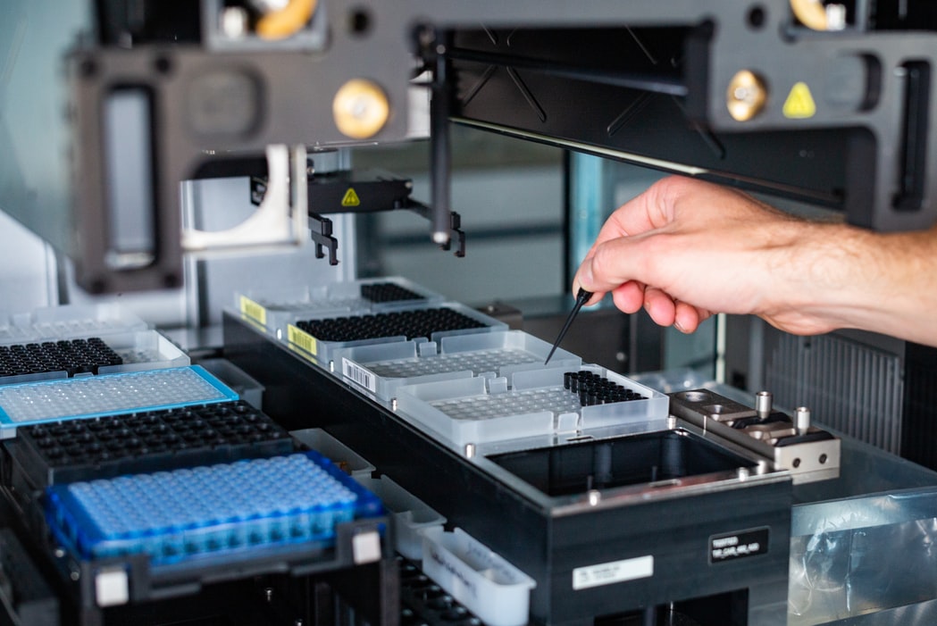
End to end, the blue microplate at (208, 510) spans about 12.9 cm.
Judging from the image, the plastic bin at (522, 406) is about 12.1 cm long.
The distance between the camera and the thin black probe held in hand comes out to 84.6 cm.
The segment joining the plastic bin at (522, 406) and the thin black probe held in hand at (569, 320) has a length of 5.3 cm.
Of the blue microplate at (208, 510) and the plastic bin at (522, 406), the one farther from the camera is the plastic bin.
